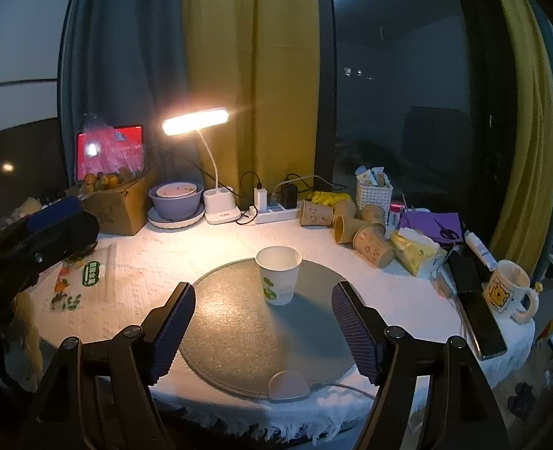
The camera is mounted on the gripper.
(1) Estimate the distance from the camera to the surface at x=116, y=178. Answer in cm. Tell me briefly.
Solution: Looks like 53.1cm.
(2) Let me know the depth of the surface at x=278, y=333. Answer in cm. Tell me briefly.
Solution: 32.7cm from the camera.
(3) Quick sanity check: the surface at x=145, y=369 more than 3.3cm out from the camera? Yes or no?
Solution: Yes.
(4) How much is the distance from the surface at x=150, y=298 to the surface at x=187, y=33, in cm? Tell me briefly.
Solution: Straight line: 69.8cm.
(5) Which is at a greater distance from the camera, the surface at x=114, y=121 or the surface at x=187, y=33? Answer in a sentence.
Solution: The surface at x=114, y=121 is the more distant one.
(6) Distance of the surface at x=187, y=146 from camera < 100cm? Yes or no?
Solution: Yes.
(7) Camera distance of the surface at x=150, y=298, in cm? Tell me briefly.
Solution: Estimated at 37.2cm.
